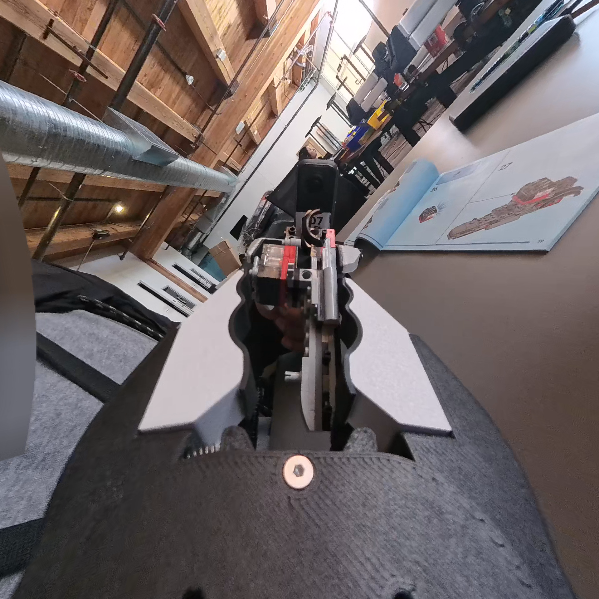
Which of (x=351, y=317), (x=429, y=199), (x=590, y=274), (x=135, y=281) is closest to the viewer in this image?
(x=351, y=317)

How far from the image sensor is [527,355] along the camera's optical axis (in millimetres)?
125

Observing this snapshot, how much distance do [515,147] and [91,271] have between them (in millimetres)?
5498

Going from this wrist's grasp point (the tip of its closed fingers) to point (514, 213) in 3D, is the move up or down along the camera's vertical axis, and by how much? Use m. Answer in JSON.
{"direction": "up", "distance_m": 0.049}

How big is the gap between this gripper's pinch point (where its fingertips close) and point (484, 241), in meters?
0.15

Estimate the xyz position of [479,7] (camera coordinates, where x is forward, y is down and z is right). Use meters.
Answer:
(0.858, -0.996, 0.615)

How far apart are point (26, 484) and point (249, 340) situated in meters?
0.26

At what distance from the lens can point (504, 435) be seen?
0.370ft

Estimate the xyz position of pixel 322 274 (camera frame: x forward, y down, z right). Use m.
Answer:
(0.137, -0.014, 0.012)

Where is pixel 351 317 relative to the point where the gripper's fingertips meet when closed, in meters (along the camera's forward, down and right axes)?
(-0.050, 0.022, 0.023)

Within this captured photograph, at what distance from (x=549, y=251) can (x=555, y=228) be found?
17 mm

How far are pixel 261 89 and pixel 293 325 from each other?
242.78 inches

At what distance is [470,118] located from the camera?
1.175 ft

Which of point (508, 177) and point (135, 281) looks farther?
point (135, 281)

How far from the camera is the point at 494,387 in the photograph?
0.13 m

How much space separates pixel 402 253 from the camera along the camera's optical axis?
290mm

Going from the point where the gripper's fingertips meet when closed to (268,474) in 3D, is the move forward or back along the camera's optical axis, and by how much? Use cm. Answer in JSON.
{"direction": "back", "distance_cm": 10.3}

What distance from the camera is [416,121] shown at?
6.908 feet

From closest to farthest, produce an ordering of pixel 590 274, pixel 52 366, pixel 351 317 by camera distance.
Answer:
pixel 351 317, pixel 590 274, pixel 52 366

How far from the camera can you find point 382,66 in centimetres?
143.5

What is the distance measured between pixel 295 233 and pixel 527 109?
0.998ft

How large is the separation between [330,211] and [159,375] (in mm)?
252

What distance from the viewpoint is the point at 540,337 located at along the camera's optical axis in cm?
12.5

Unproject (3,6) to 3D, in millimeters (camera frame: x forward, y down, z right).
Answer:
(1692, -1971, -1990)

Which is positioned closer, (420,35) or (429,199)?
(429,199)

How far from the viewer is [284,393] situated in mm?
309
